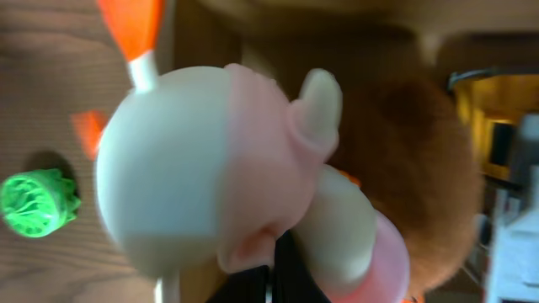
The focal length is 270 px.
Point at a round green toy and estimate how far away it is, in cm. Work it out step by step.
Position in the image: (40, 203)
Edge pixels: (28, 171), (49, 233)
Size in pixels = sqrt((49 - 28)^2 + (233 - 171)^2) = 65 px
Physical size: about 4.9 cm
Depth = focal length * physical size / size in pixels = 270 * 4.9 / 65 = 20.4 cm
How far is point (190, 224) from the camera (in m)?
0.083
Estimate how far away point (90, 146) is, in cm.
21.4
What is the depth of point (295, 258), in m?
0.070
